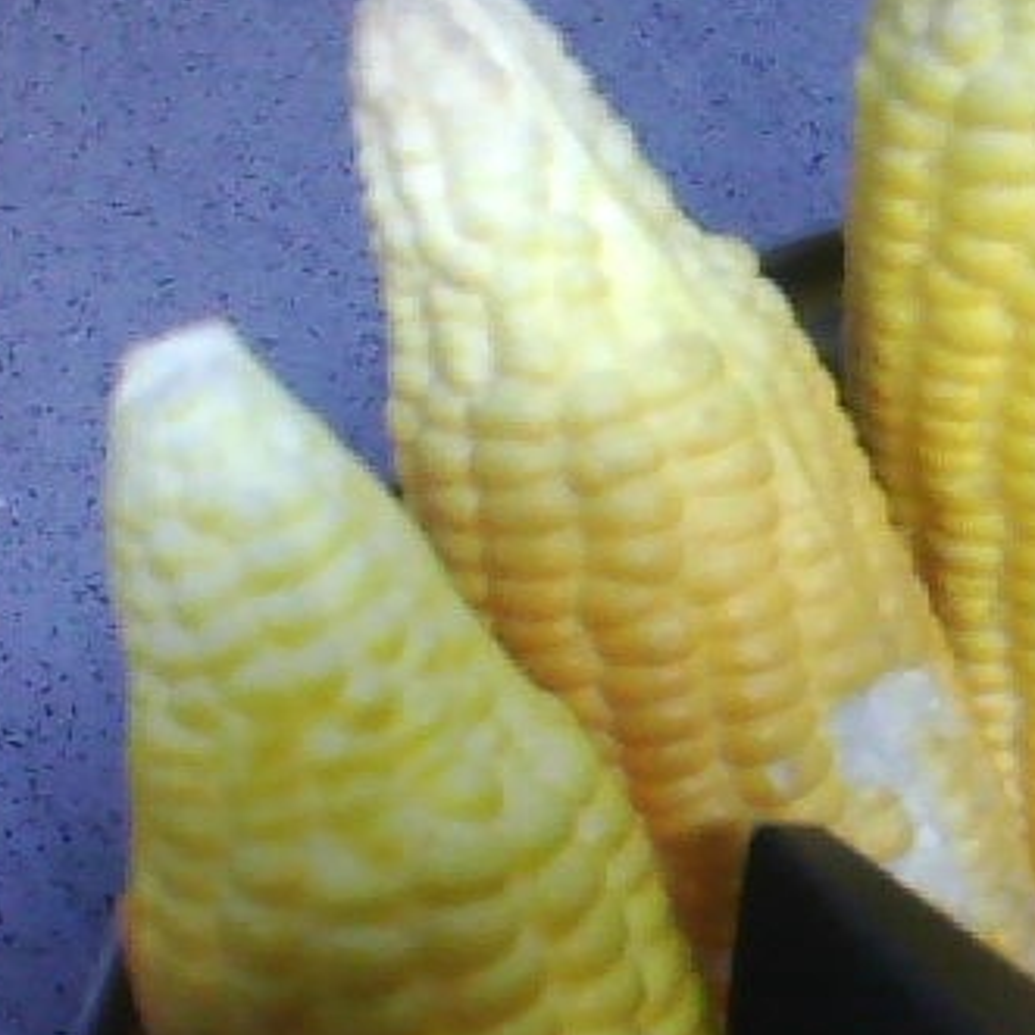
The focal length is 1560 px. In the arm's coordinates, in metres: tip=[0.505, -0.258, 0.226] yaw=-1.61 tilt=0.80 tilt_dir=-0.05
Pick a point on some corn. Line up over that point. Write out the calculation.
Corn: pixel (426, 1011)
Where the gripper would land: (319, 946)
Gap right in the picture: about 0.006 m
Gap up in the picture: about -0.008 m
Picture right, in the arm's axes = (cos(yaw), sin(yaw)) = (cos(-1.61), sin(-1.61)) = (-0.039, -0.999)
Picture up, in the arm's axes = (-sin(yaw), cos(yaw)) = (0.999, -0.039)
Move = gap right * picture right + gap up * picture up = 0.006 * (-0.039, -0.999) + (-0.008) * (0.999, -0.039) = (-0.008, -0.006) m
New position = tip + move = (0.505, -0.258) + (-0.008, -0.006) = (0.497, -0.264) m
Length of the move = sqrt((-0.008)^2 + (-0.006)^2) = 0.010 m
Lined up before the move (within 0.02 m)? 0.010 < 0.02, so yes
